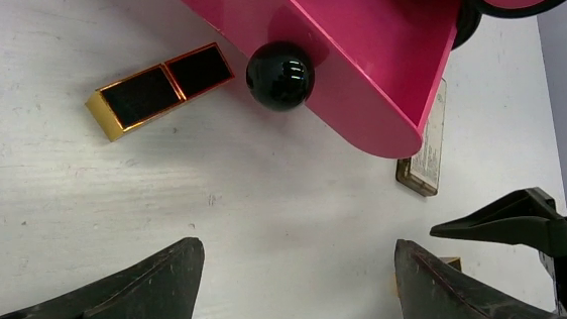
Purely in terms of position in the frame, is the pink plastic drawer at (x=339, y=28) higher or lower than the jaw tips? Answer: higher
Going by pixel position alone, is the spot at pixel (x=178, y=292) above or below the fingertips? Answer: below
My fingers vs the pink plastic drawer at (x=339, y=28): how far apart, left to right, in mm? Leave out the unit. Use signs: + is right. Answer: 21
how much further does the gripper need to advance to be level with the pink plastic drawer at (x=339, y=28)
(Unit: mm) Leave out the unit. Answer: 143
